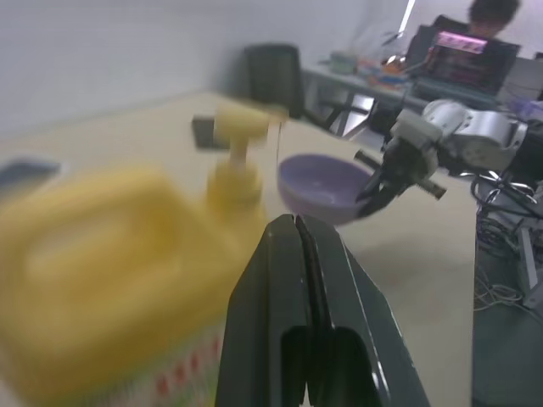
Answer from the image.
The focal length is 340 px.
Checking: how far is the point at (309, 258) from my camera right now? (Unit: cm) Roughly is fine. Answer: Estimated at 7 centimeters.
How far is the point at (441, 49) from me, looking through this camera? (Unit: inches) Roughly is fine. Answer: The camera is 53 inches from the point at (441, 49).
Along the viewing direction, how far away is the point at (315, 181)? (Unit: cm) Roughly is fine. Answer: It's roughly 48 centimeters from the lens.
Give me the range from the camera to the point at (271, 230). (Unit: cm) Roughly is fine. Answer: 8 centimeters or so.
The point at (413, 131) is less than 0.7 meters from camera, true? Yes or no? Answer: yes
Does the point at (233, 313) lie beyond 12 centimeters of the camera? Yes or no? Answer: no
